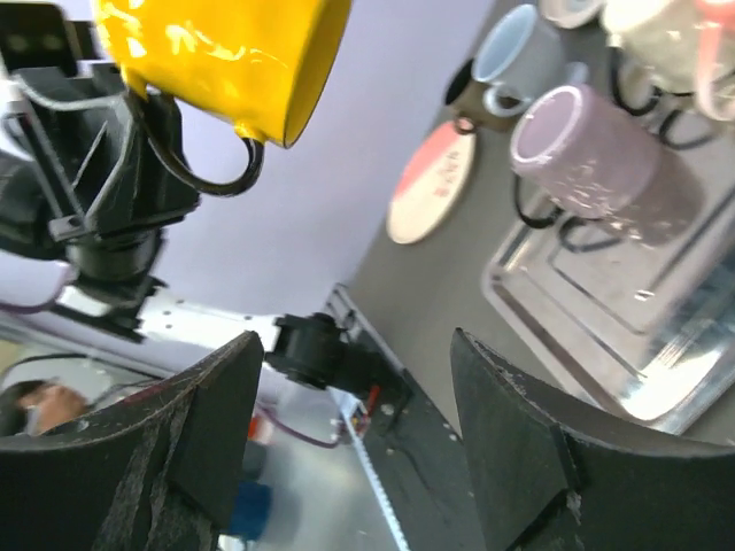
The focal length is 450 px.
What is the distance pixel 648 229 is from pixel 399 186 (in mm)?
485

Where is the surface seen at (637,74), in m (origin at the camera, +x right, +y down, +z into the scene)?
(0.253, -0.192, 0.415)

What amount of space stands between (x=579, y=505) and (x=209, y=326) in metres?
0.527

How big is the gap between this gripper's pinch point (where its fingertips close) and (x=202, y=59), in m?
0.131

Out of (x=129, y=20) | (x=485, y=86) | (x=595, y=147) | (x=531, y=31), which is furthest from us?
(x=485, y=86)

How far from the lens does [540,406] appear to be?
86 millimetres

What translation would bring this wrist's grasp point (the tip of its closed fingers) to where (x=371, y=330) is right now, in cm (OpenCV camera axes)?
(1.0, 5.8, 54.3)

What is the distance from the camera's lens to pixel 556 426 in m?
0.076

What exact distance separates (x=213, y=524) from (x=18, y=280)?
2.767ft

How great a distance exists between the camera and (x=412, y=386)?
21.35 inches

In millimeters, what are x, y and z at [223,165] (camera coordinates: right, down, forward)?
(-250, -197, 779)

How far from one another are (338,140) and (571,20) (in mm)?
421

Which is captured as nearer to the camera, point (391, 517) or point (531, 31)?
point (531, 31)

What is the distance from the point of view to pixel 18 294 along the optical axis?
74.7 centimetres

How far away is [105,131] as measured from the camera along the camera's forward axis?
0.207m

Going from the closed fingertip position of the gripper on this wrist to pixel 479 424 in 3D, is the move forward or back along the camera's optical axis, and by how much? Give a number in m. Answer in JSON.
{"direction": "back", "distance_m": 0.035}

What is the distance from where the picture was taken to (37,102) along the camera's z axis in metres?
0.235

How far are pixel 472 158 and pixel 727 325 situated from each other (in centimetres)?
40.4

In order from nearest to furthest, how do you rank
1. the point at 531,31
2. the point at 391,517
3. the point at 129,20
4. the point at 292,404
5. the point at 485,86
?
the point at 129,20
the point at 531,31
the point at 391,517
the point at 485,86
the point at 292,404

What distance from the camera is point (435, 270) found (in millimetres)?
605

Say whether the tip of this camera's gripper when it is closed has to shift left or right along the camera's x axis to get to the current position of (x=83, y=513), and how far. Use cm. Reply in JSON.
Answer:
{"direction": "left", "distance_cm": 3.2}

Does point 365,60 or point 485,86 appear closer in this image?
point 485,86

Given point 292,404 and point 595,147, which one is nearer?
point 595,147

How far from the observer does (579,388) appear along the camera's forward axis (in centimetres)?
34.0

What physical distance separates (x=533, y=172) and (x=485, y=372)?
0.299 meters

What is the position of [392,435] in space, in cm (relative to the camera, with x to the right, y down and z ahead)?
(3.0, 18.7, 53.7)

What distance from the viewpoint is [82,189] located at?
0.753ft
